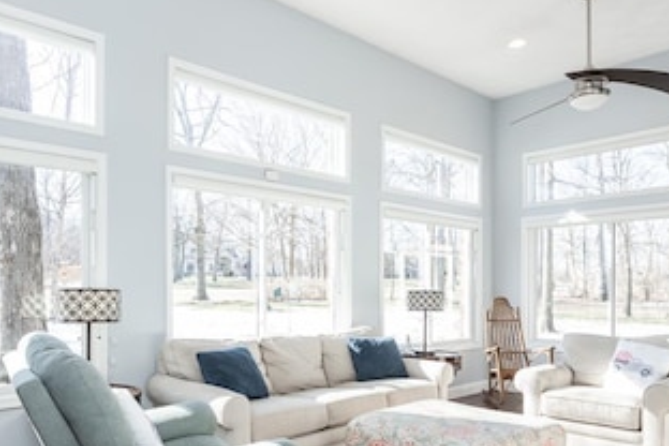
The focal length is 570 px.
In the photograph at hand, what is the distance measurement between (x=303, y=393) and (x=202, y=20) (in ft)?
9.79

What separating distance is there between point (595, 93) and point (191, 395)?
12.2 feet

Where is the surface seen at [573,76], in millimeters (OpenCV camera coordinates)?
(1756, -1054, 4607)

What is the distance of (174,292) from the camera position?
13.8ft

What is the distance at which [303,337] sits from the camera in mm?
4582

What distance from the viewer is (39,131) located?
140 inches

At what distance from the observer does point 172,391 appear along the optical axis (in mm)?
3532

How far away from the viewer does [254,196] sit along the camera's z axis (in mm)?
4889

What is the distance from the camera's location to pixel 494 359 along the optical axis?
20.2 ft

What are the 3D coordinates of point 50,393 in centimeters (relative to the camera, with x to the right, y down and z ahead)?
(-100, 60, 186)

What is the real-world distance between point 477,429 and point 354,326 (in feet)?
8.15

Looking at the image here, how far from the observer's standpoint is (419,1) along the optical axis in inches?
207

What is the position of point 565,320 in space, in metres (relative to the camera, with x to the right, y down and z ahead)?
(2.73, 1.21, 6.98)

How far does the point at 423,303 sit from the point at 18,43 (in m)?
4.08

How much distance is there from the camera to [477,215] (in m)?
7.33

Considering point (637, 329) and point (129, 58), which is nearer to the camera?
point (129, 58)

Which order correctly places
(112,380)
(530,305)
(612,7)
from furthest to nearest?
1. (530,305)
2. (612,7)
3. (112,380)

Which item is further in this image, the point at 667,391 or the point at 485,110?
the point at 485,110

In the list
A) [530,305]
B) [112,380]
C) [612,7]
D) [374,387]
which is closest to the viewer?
[112,380]

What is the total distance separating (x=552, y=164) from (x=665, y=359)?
351cm

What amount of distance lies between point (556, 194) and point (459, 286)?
5.11ft

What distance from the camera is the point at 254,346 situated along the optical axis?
13.8 ft

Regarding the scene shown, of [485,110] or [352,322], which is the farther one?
[485,110]
